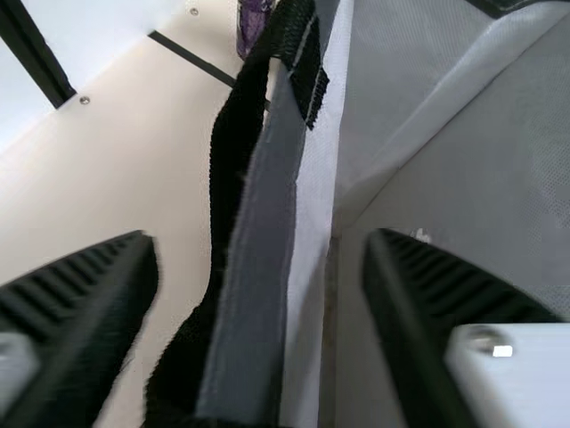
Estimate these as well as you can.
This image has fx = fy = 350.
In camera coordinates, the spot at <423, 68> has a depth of 19.9 centimetres.
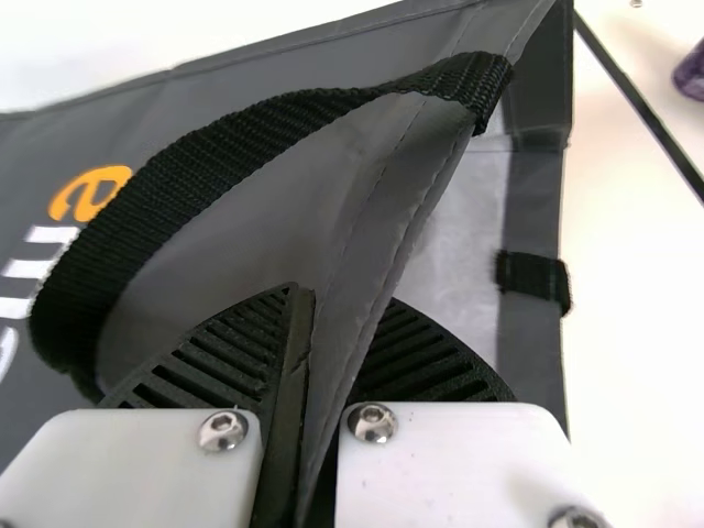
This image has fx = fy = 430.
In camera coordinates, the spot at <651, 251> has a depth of 40.2 centimetres.
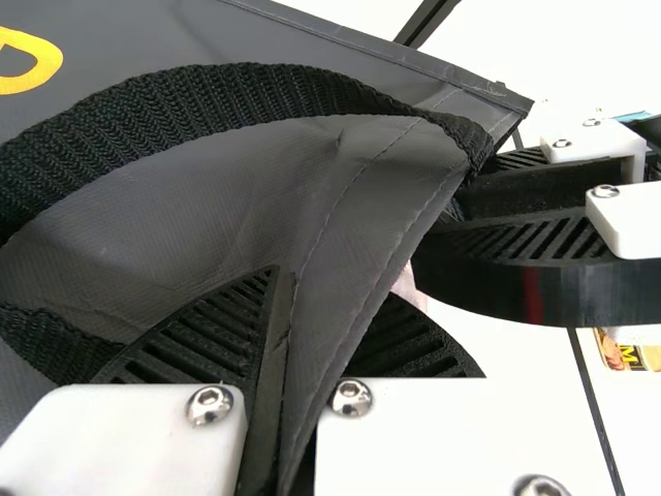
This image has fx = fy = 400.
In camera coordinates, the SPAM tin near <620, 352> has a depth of 48.3 centimetres.
